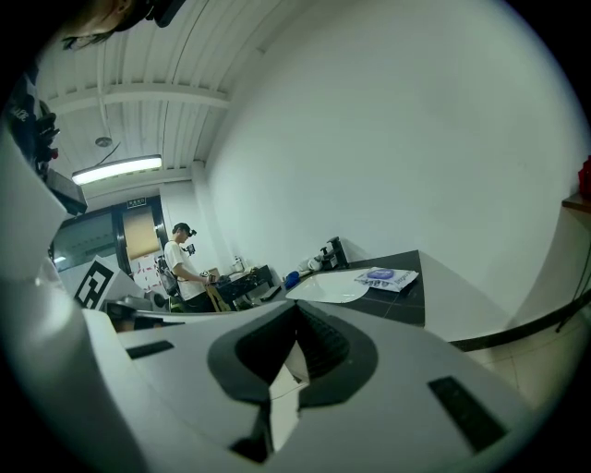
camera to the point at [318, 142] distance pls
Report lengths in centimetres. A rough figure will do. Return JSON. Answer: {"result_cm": 74}
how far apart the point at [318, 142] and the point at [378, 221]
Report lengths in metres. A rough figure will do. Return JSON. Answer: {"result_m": 0.57}
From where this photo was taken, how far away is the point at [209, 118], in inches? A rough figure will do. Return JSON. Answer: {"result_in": 56}
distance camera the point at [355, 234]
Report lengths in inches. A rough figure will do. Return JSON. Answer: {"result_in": 29}
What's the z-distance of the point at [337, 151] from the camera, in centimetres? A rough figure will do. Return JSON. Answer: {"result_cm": 68}
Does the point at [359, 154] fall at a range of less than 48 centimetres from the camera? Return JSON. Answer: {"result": false}
